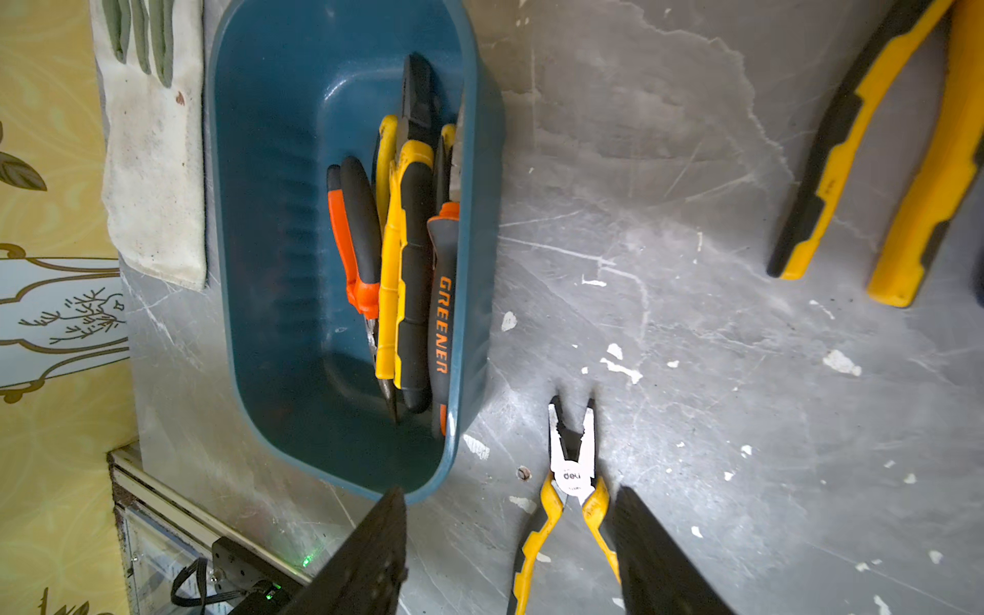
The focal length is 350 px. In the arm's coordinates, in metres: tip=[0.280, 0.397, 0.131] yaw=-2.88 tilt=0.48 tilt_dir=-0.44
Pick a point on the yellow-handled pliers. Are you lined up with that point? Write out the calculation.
Yellow-handled pliers: pixel (572, 479)
Spot straight below the gripper: (580, 368)
Error right in the picture ≈ -0.003 m
Error up in the picture ≈ -0.068 m
Picture right, in the arm's axes = (cos(yaw), sin(yaw)) = (cos(-2.88), sin(-2.88)) = (-0.966, -0.259)
Picture up, in the arm's axes = (-sin(yaw), cos(yaw)) = (0.259, -0.966)
Move = error right × picture right + error up × picture up = -0.003 × (-0.966, -0.259) + (-0.068) × (0.259, -0.966) = (-0.015, 0.066) m
Goal = tip + move = (0.280, 0.397) + (-0.015, 0.066) = (0.265, 0.463) m
Length of the move = √((-0.015)² + 0.066²) = 0.068 m
Lined up (within 0.02 m)? 0.068 ≥ 0.02, so no
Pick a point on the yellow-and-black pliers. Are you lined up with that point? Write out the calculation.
Yellow-and-black pliers: pixel (862, 88)
Spot straight below the gripper: (580, 368)
Error right in the picture ≈ 0.106 m
Error up in the picture ≈ 0.125 m
Picture right, in the arm's axes = (cos(yaw), sin(yaw)) = (cos(-2.88), sin(-2.88)) = (-0.966, -0.259)
Picture up, in the arm's axes = (-sin(yaw), cos(yaw)) = (0.259, -0.966)
Move = error right × picture right + error up × picture up = 0.106 × (-0.966, -0.259) + 0.125 × (0.259, -0.966) = (-0.070, -0.148) m
Goal = tip + move = (0.280, 0.397) + (-0.070, -0.148) = (0.210, 0.249) m
Length of the move = √((-0.070)² + (-0.148)²) = 0.164 m
Lined up (within 0.02 m)? 0.164 ≥ 0.02, so no
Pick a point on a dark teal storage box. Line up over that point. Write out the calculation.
Dark teal storage box: pixel (305, 69)
Spot straight below the gripper: (580, 368)
Error right in the picture ≈ -0.166 m
Error up in the picture ≈ 0.166 m
Picture right, in the arm's axes = (cos(yaw), sin(yaw)) = (cos(-2.88), sin(-2.88)) = (-0.966, -0.259)
Picture up, in the arm's axes = (-sin(yaw), cos(yaw)) = (0.259, -0.966)
Move = error right × picture right + error up × picture up = -0.166 × (-0.966, -0.259) + 0.166 × (0.259, -0.966) = (0.203, -0.117) m
Goal = tip + move = (0.280, 0.397) + (0.203, -0.117) = (0.483, 0.280) m
Length of the move = √(0.203² + (-0.117)²) = 0.234 m
Lined up before the move (within 0.02 m)? 0.234 ≥ 0.02, so no
